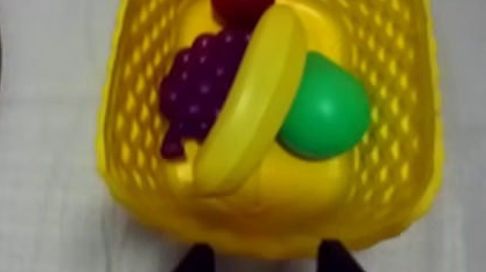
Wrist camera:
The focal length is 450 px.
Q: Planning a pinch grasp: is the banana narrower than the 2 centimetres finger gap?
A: no
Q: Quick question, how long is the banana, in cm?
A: 12.4 centimetres
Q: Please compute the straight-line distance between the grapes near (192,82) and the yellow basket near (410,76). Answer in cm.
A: 13.7 centimetres
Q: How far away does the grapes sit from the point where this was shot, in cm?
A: 27.6 centimetres
